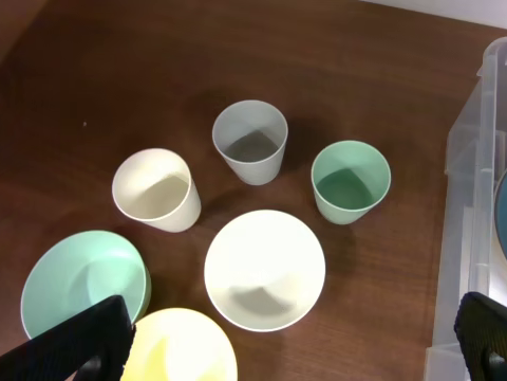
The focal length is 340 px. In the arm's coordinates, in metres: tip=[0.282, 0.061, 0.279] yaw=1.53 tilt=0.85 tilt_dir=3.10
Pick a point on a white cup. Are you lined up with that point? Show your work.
White cup: pixel (154, 192)
Spot straight below the gripper: (295, 329)
Gap right in the picture ≈ -0.161 m
Gap up in the picture ≈ 0.142 m
Picture right, in the arm's axes = (cos(yaw), sin(yaw)) = (cos(1.53), sin(1.53)) = (0.041, 0.999)
Picture up, in the arm's axes = (-sin(yaw), cos(yaw)) = (-0.999, 0.041)
Move = gap right × picture right + gap up × picture up = -0.161 × (0.041, 0.999) + 0.142 × (-0.999, 0.041) = (-0.148, -0.155) m
Target = tip + move = (0.282, 0.061) + (-0.148, -0.155) = (0.134, -0.094) m
Distance to move = √((-0.148)² + (-0.155)²) = 0.214 m
Lined up (within 0.02 m)? 0.214 ≥ 0.02, so no
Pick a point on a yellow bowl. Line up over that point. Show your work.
Yellow bowl: pixel (183, 349)
Spot straight below the gripper: (295, 329)
Gap right in the picture ≈ -0.117 m
Gap up in the picture ≈ -0.021 m
Picture right, in the arm's axes = (cos(yaw), sin(yaw)) = (cos(1.53), sin(1.53)) = (0.041, 0.999)
Picture up, in the arm's axes = (-sin(yaw), cos(yaw)) = (-0.999, 0.041)
Move = gap right × picture right + gap up × picture up = -0.117 × (0.041, 0.999) + (-0.021) × (-0.999, 0.041) = (0.016, -0.118) m
Target = tip + move = (0.282, 0.061) + (0.016, -0.118) = (0.298, -0.057) m
Distance to move = √(0.016² + (-0.118)²) = 0.119 m
Lined up before the move (within 0.02 m)? 0.119 ≥ 0.02, so no
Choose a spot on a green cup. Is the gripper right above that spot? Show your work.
Green cup: pixel (352, 169)
Spot straight below the gripper: (295, 329)
Gap right in the picture ≈ 0.063 m
Gap up in the picture ≈ 0.172 m
Picture right, in the arm's axes = (cos(yaw), sin(yaw)) = (cos(1.53), sin(1.53)) = (0.041, 0.999)
Picture up, in the arm's axes = (-sin(yaw), cos(yaw)) = (-0.999, 0.041)
Move = gap right × picture right + gap up × picture up = 0.063 × (0.041, 0.999) + 0.172 × (-0.999, 0.041) = (-0.169, 0.070) m
Target = tip + move = (0.282, 0.061) + (-0.169, 0.070) = (0.113, 0.131) m
Distance to move = √((-0.169)² + 0.070²) = 0.183 m
Lined up (within 0.02 m)? 0.183 ≥ 0.02, so no
